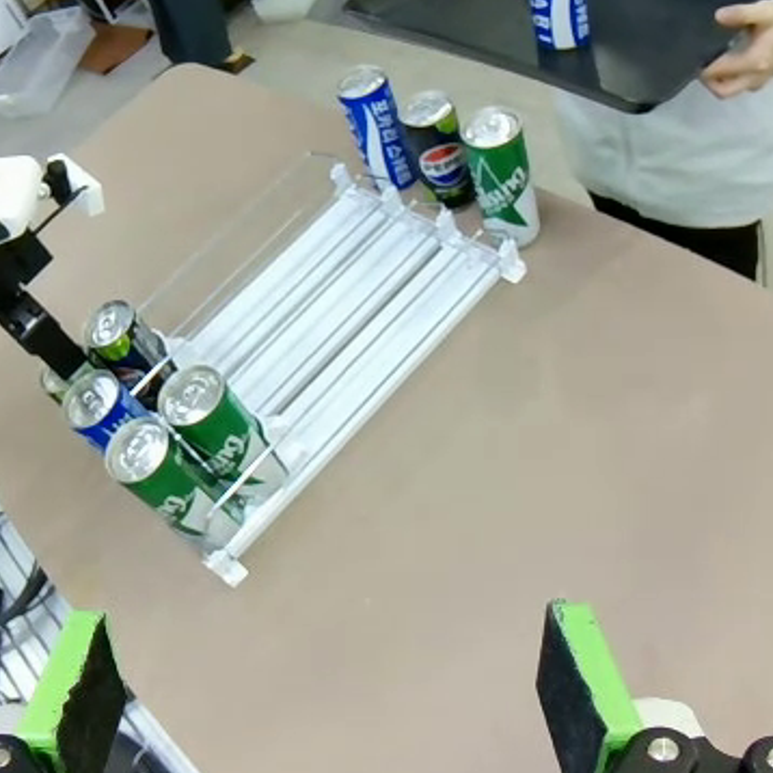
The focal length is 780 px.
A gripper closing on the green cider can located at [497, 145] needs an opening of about 1.8 in.
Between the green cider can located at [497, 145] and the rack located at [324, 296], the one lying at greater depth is the rack.
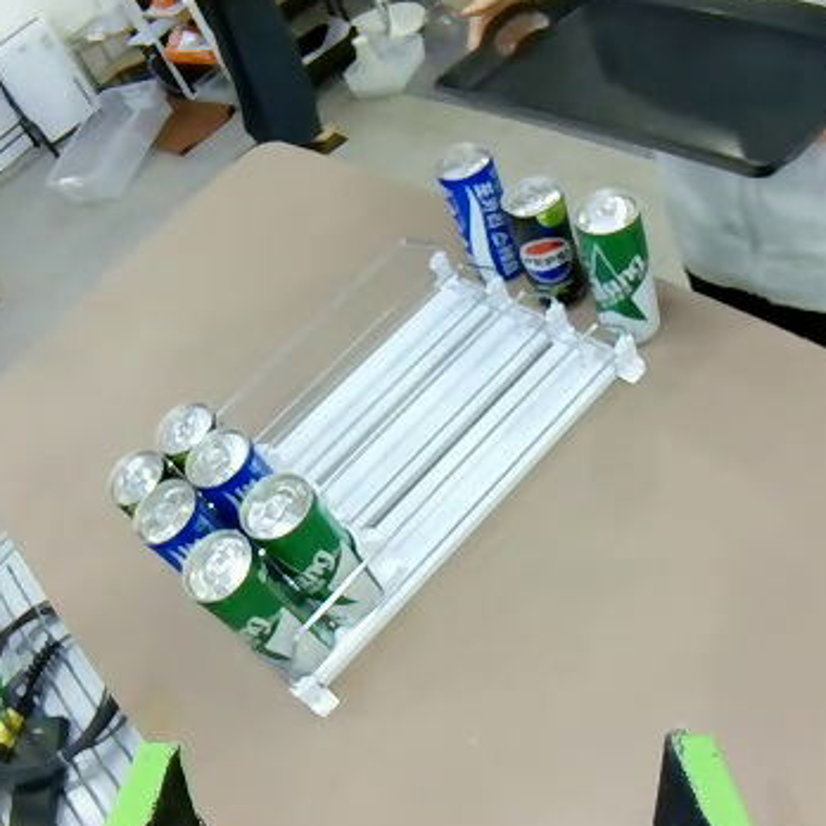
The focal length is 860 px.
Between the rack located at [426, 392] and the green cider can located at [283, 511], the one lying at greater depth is the rack.
